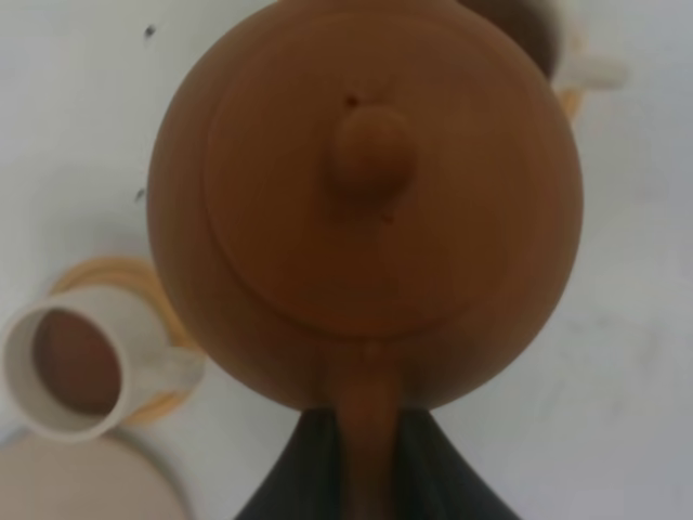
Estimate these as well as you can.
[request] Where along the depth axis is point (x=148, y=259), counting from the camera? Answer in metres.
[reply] 0.278 m
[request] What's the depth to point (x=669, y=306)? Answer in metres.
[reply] 0.243 m
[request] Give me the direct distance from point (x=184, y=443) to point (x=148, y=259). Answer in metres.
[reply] 0.082 m
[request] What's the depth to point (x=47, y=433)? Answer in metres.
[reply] 0.252 m
